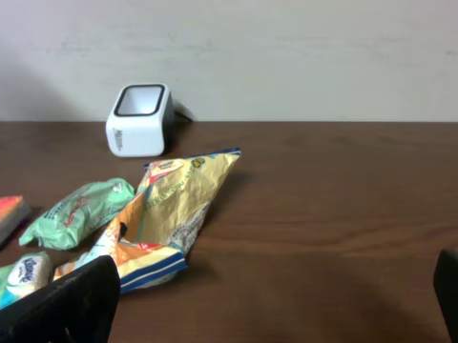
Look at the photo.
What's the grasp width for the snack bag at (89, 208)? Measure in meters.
0.047 metres.

